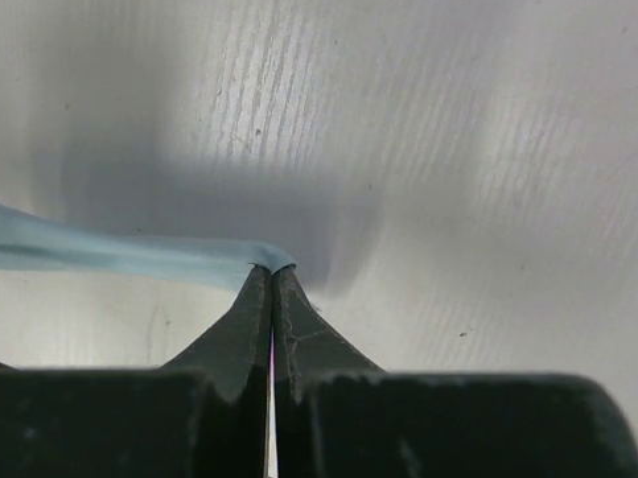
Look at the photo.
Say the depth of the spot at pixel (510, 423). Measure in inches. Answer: Around 1.3 inches.
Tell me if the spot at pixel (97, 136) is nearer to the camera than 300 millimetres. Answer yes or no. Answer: Yes.
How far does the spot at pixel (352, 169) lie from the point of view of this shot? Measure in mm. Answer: Around 188 millimetres.
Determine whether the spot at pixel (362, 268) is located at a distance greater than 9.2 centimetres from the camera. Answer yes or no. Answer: Yes.
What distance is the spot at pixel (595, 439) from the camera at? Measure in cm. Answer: Around 3.4 centimetres.
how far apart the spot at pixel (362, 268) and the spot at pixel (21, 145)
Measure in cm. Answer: Around 16.0 centimetres.
